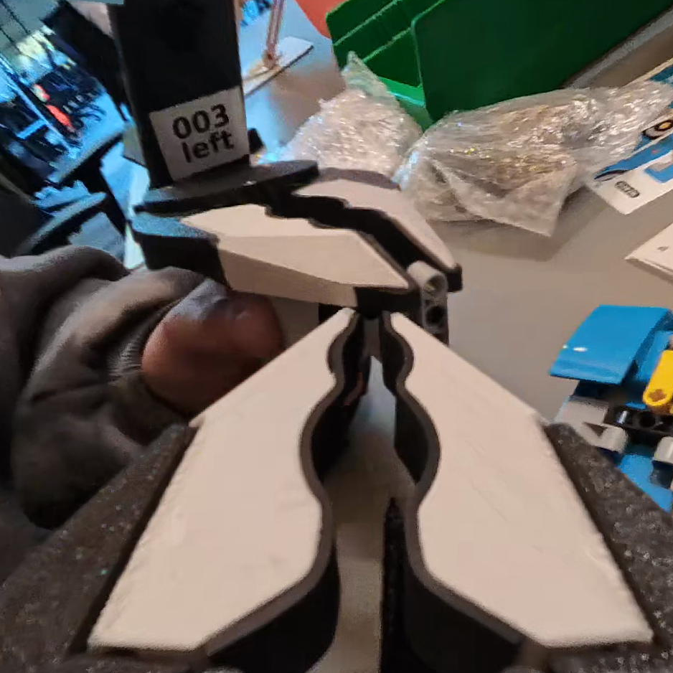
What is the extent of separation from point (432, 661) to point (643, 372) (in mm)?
131

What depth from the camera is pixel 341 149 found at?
46.9 centimetres

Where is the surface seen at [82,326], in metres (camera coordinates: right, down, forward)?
(-0.129, -0.004, 0.310)

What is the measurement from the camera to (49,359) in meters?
0.313

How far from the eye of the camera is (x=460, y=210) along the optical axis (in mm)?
364

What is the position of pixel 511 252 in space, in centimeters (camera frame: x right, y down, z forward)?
(10.3, -4.8, 33.1)

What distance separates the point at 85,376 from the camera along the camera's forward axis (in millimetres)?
306

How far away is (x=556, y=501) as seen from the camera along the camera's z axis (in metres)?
0.077

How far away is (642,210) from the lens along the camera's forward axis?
29.6 centimetres

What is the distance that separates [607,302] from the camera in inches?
10.46

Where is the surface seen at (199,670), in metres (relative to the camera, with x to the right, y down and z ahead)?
(-0.014, 0.036, 0.061)

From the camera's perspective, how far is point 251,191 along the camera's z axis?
0.730 ft

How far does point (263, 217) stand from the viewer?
183mm
